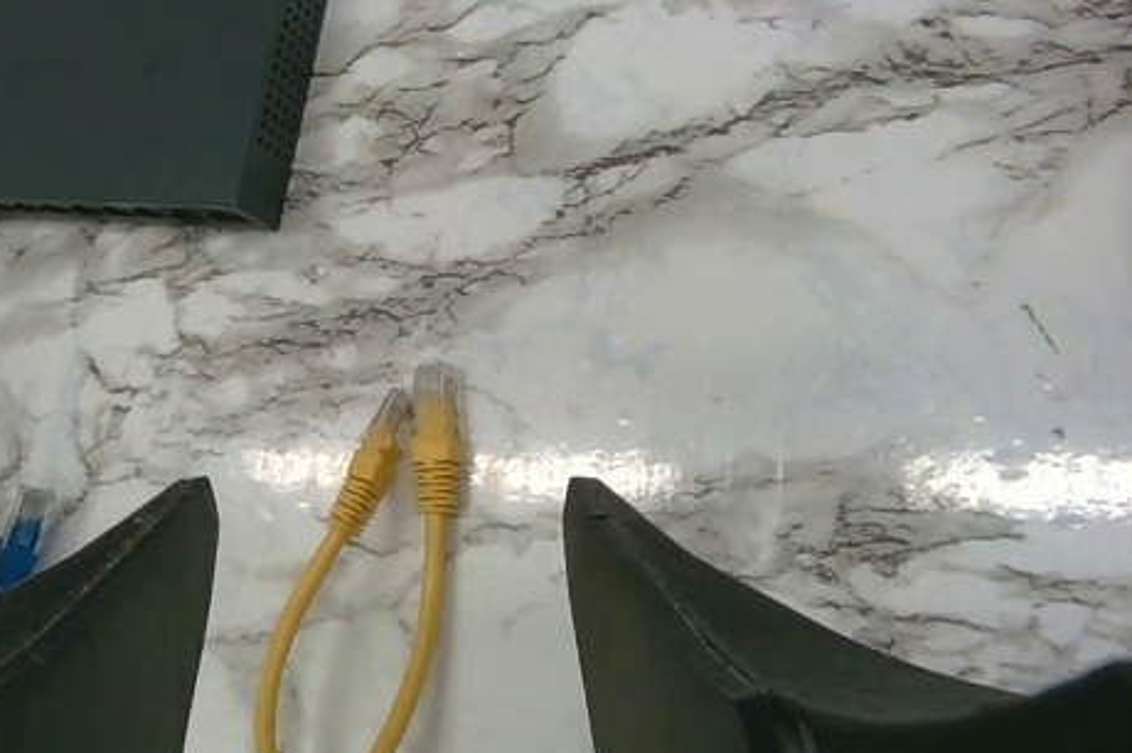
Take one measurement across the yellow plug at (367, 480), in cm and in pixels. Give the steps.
Actual size ≈ 4.1 cm
Edges: (343, 530), (408, 400)
Size in pixels = √((408 − 343)² + (530 − 400)²) = 145 px
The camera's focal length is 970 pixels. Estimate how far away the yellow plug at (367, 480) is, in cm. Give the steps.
Depth = focal length × actual size / size in pixels = 970 × 4.1 / 145 = 27.4 cm
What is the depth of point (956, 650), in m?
0.220
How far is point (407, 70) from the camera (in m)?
0.313
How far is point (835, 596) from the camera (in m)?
0.232
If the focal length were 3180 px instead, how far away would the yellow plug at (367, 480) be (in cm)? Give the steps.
Depth = focal length × actual size / size in pixels = 3180 × 4.1 / 145 = 89.9 cm
